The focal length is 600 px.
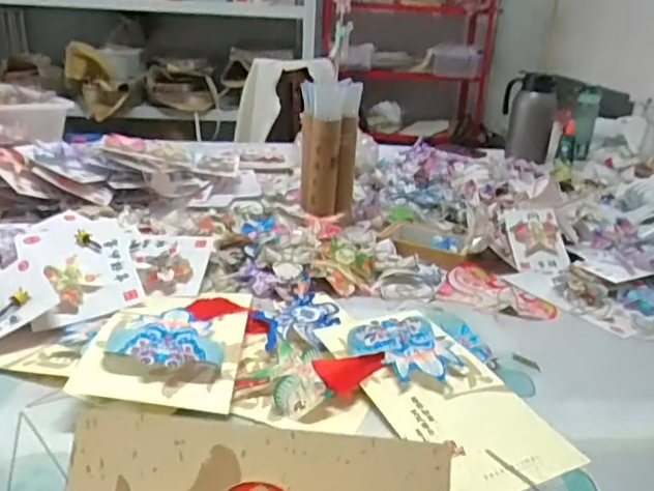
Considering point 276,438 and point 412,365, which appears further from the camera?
point 412,365

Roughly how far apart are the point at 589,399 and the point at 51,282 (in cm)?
73.1

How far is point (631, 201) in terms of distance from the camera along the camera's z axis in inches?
54.01

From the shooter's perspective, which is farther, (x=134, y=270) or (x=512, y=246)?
(x=512, y=246)

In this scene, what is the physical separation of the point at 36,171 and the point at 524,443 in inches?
40.62

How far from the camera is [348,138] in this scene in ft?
4.078

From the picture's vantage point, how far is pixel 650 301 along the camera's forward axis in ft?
3.240

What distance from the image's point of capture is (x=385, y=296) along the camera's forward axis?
992mm

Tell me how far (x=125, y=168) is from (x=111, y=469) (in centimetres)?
112.5

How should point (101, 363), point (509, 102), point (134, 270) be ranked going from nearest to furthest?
point (101, 363) → point (134, 270) → point (509, 102)

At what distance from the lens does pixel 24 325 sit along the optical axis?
782mm

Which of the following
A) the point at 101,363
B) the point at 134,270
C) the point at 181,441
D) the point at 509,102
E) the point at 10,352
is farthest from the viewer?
the point at 509,102

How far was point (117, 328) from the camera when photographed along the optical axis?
0.740 m

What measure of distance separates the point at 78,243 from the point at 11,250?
106mm

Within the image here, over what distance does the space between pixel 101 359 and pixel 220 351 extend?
0.442ft

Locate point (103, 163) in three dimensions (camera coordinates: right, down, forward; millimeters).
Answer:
(-487, -180, 1308)

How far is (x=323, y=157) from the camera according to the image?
1221 millimetres

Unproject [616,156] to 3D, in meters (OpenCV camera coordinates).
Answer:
(1.054, -0.322, 2.180)

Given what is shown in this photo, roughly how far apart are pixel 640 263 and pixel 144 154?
105.1 centimetres

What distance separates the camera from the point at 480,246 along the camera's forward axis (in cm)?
109.7

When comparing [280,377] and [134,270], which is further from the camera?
[134,270]

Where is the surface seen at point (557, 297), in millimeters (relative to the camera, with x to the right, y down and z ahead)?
(395, 90, 1027)

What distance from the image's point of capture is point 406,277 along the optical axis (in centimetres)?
104.1
